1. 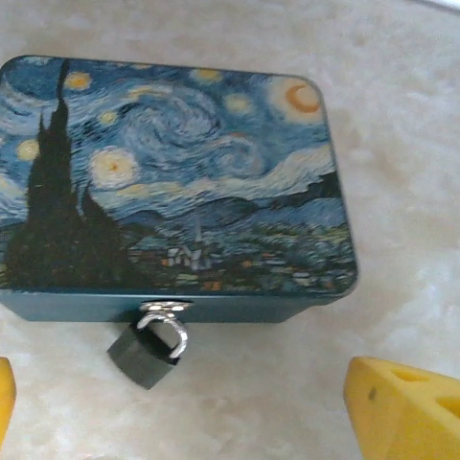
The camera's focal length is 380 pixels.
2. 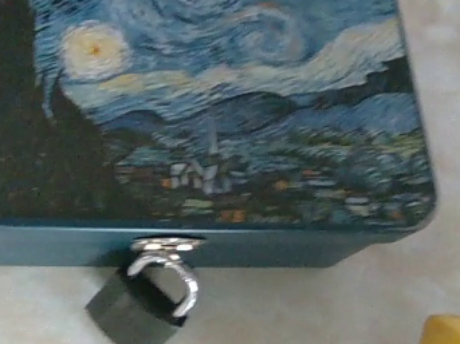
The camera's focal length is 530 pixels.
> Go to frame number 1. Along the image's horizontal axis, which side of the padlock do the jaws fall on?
right
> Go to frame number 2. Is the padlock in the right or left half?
left
